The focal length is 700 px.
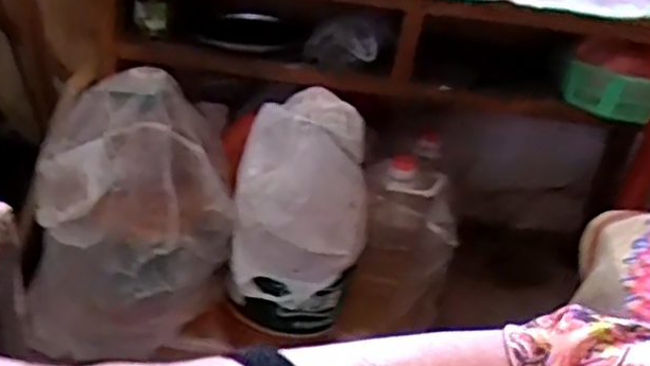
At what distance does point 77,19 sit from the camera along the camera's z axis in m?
1.785

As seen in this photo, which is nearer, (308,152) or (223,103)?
(308,152)

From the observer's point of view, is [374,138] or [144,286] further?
[374,138]

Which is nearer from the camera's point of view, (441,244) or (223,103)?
(441,244)

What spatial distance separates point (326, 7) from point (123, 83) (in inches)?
14.16

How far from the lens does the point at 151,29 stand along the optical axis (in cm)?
128.7

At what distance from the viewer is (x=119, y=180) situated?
3.437 ft

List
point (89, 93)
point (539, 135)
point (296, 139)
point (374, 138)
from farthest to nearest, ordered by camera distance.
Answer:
point (374, 138) → point (539, 135) → point (89, 93) → point (296, 139)

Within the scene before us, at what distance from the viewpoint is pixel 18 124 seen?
197.2cm

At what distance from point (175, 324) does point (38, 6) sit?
962 millimetres

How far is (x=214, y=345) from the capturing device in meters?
1.269

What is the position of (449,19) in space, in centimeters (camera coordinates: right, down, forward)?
(20.0, -26.3, 113.0)

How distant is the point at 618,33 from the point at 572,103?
0.585 feet

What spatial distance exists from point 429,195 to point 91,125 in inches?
22.98

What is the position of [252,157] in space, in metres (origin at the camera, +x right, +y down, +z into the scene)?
(-0.113, -0.039, 1.076)

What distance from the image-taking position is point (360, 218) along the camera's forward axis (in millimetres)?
1151

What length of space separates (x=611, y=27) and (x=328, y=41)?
0.465m

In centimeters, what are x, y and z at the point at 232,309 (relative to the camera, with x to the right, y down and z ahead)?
(-16.5, 22.5, 123.7)

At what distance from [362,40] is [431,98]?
7.58 inches

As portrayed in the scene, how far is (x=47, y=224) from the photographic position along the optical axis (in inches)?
41.79

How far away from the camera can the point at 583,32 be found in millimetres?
1081

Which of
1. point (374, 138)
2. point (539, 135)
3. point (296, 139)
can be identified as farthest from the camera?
point (374, 138)

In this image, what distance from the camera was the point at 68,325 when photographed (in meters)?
1.192
